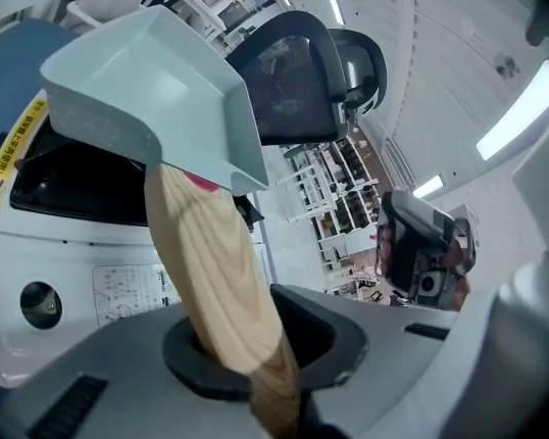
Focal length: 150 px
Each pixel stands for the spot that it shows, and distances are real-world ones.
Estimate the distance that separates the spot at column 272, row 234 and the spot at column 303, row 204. 1.94 meters.
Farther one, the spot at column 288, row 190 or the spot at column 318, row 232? The spot at column 318, row 232.
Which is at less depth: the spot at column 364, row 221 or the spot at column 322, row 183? The spot at column 322, row 183.
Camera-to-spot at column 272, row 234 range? 2.19 meters.
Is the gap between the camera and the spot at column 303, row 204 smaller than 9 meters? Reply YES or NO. YES.
